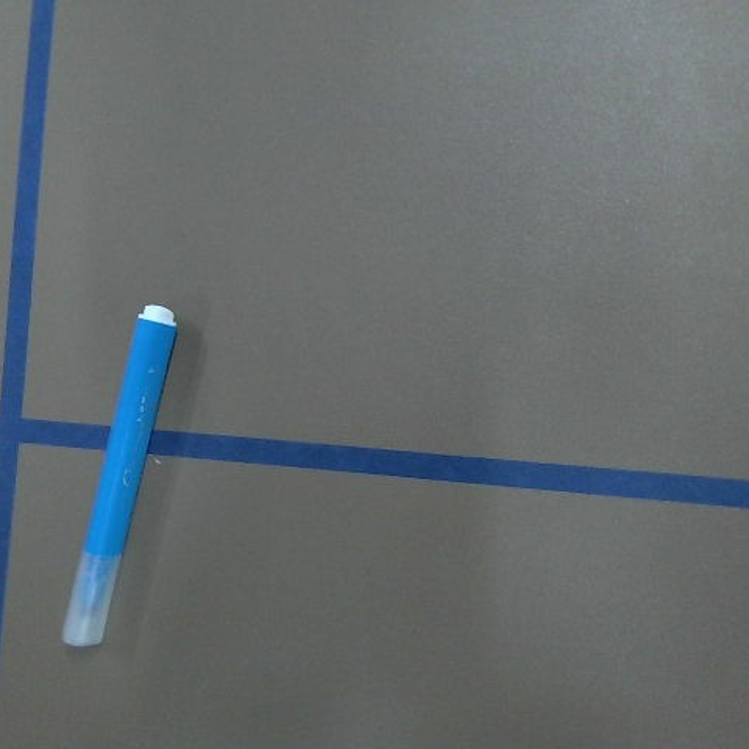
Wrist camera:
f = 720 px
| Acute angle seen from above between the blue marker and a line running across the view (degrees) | 76° |
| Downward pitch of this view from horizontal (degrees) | 84° |
